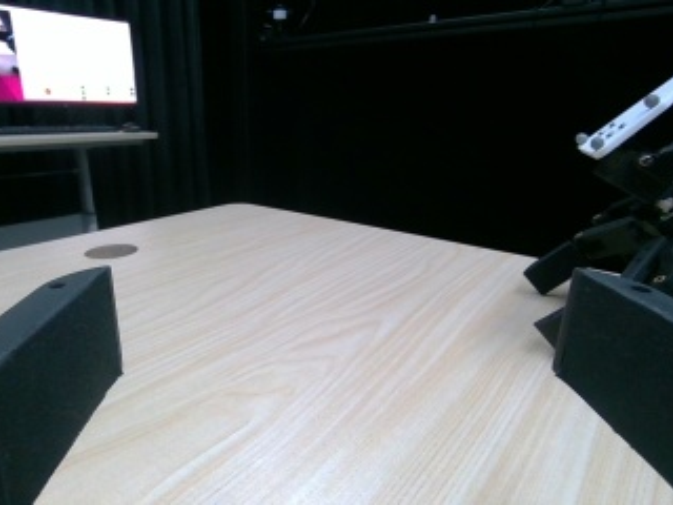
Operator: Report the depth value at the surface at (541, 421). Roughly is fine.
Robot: 22cm
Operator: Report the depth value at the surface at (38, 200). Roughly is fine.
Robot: 193cm
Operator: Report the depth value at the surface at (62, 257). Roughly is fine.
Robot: 41cm
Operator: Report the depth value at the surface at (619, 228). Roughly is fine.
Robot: 31cm
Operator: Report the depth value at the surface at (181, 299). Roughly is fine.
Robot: 33cm
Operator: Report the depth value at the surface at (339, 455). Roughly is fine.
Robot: 19cm
